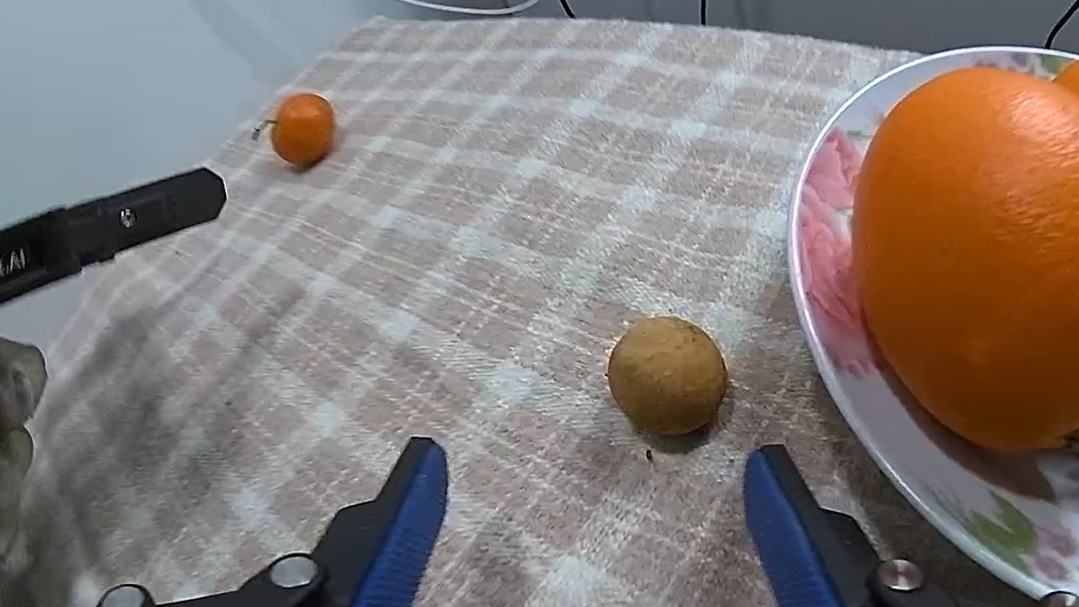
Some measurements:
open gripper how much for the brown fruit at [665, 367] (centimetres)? 2.8
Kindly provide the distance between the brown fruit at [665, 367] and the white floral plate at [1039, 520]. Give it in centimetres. 8.7
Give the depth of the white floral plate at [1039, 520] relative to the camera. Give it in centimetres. 8.6
